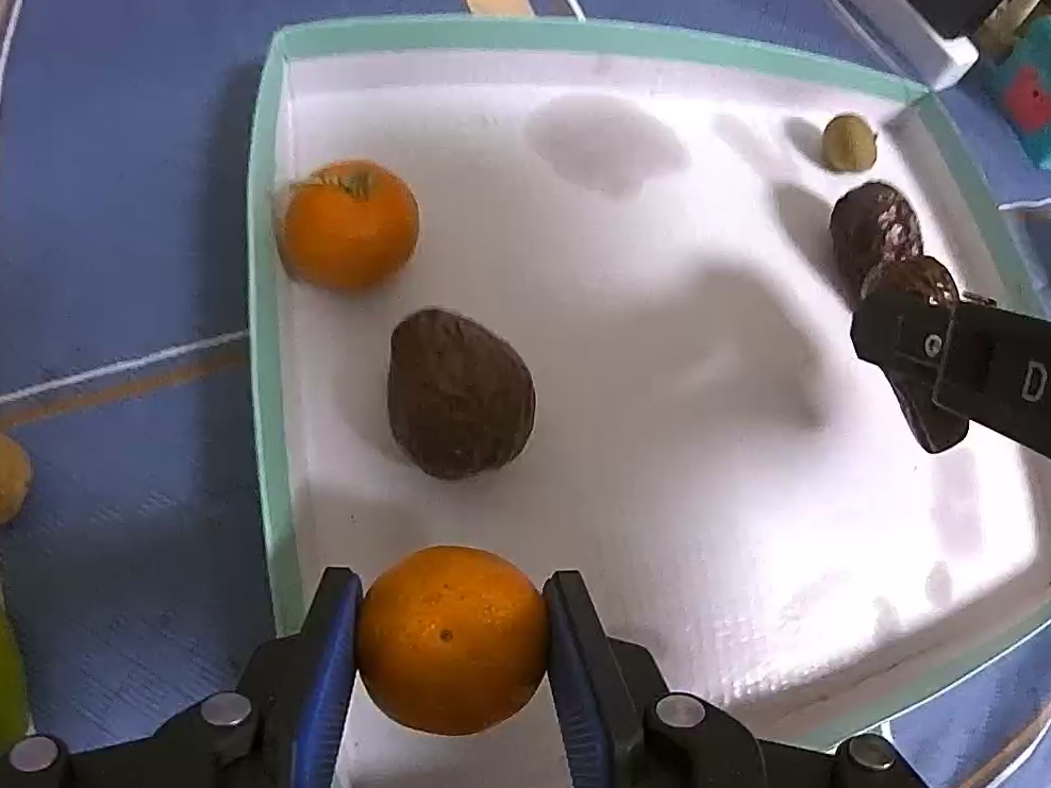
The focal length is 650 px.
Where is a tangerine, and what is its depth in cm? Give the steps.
Location: (349, 224)
Edges: (277, 225), (419, 225)
Apparent span = 419 - 277 = 142 px
True span ≈ 3.7 cm
Depth = focal length × true span / apparent span = 650 × 3.7 / 142 = 16.9 cm
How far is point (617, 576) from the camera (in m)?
0.163
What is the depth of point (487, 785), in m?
0.143
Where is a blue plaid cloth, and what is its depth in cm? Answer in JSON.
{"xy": [115, 91], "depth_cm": 19.8}
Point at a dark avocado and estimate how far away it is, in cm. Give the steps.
Location: (457, 395)
Edges: (461, 314), (461, 480)
Apparent span = 480 - 314 = 166 px
True span ≈ 3.9 cm
Depth = focal length × true span / apparent span = 650 × 3.9 / 166 = 15.3 cm
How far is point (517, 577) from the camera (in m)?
0.111
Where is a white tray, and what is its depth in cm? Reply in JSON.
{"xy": [647, 33], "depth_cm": 19.8}
